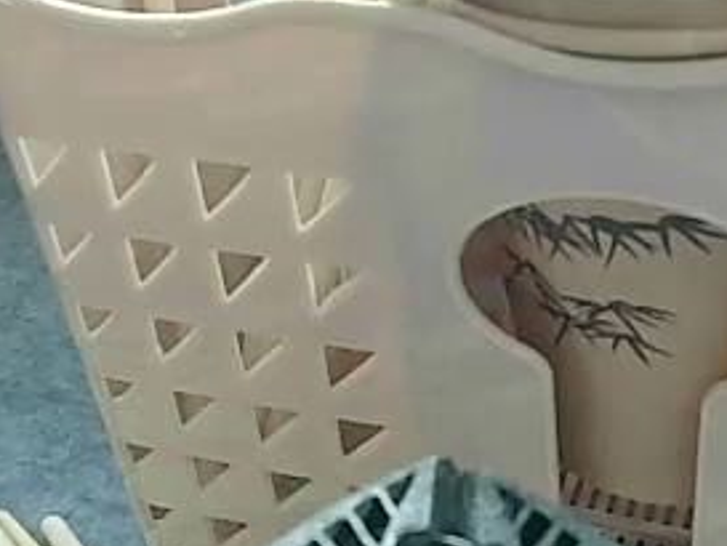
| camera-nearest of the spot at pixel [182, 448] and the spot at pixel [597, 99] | spot at pixel [597, 99] |
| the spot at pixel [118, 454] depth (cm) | 23.4 |
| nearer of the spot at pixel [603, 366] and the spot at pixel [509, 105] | spot at pixel [509, 105] |
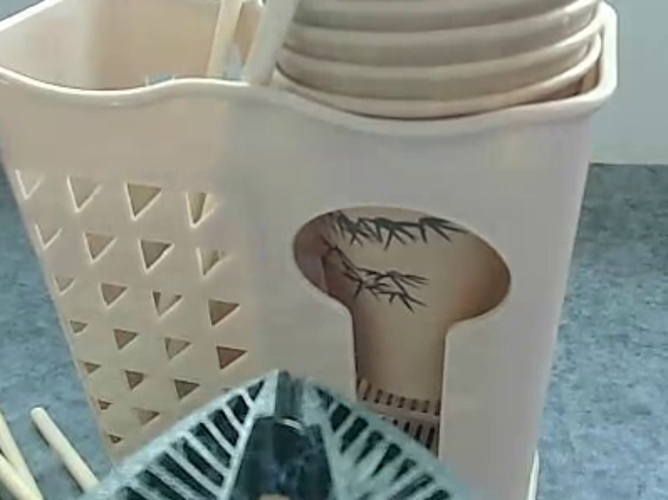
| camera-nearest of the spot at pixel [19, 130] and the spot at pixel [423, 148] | spot at pixel [423, 148] |
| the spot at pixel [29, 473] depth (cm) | 27.1 |
